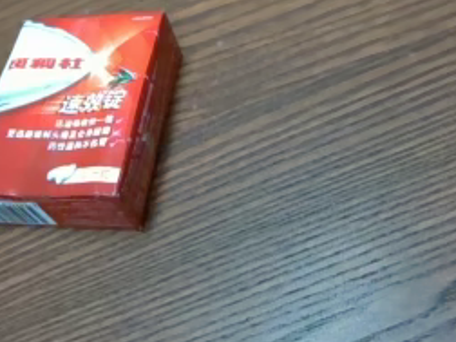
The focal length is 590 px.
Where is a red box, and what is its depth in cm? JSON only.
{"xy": [60, 160], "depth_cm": 21.8}
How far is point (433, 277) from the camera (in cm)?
18.6
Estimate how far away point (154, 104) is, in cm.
23.5
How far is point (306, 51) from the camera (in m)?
0.250
